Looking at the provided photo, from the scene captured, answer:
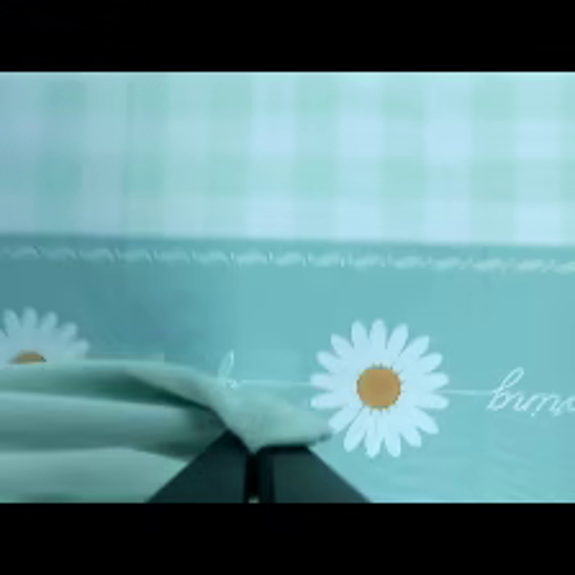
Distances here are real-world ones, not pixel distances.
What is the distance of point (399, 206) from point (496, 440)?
0.757 ft

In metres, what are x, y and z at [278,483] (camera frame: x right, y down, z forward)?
(0.007, 0.041, 0.149)

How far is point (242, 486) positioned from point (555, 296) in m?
0.480

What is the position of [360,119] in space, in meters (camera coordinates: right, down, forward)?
(0.108, -0.196, 0.573)

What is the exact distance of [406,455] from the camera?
1.724 feet

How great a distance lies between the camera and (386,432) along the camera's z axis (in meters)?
0.528

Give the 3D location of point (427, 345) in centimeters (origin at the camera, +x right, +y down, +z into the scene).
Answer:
(16.2, 2.3, 53.6)

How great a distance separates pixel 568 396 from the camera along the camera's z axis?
526 mm

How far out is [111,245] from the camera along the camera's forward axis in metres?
0.563

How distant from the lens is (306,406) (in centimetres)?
53.2

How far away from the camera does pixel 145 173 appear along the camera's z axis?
57.5 cm

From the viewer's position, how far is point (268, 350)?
540 mm

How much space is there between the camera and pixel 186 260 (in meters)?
0.558

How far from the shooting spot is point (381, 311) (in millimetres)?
543

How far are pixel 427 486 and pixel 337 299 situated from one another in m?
0.185

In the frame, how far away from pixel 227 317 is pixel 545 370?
291 millimetres

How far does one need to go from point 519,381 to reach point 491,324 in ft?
0.183

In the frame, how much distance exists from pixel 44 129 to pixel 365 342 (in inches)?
14.85
